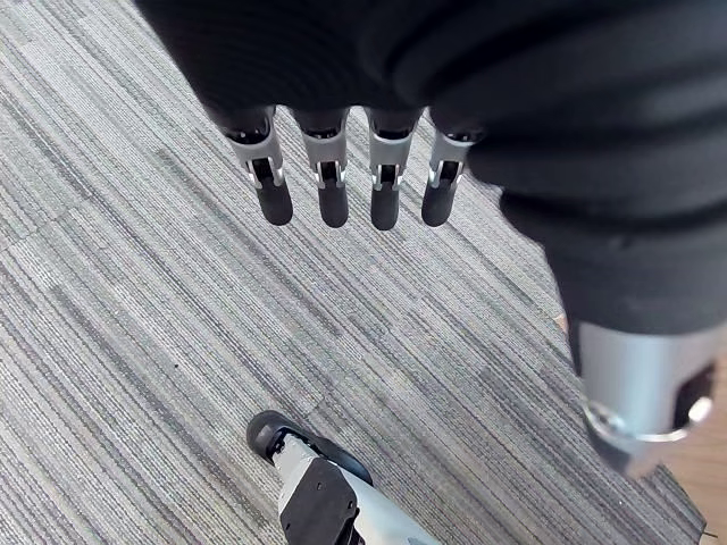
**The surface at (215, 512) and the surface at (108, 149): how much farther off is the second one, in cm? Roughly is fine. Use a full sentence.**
From the camera, the surface at (108, 149) is more distant than the surface at (215, 512) by 12 cm.

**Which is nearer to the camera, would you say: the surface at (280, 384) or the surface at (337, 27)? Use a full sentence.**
Of the surface at (280, 384) and the surface at (337, 27), the shallower in depth is the surface at (337, 27).

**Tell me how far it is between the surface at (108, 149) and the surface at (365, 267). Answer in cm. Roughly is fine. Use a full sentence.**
The actual distance between the surface at (108, 149) and the surface at (365, 267) is close to 46 cm.

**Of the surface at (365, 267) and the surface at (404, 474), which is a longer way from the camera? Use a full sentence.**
Of the surface at (365, 267) and the surface at (404, 474), the more remote from the camera is the surface at (365, 267).

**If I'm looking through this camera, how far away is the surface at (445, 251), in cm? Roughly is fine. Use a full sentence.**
The surface at (445, 251) sits 62 cm from the camera.

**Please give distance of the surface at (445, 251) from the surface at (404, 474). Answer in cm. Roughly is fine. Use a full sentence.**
The real-world distance between the surface at (445, 251) and the surface at (404, 474) is approximately 36 cm.

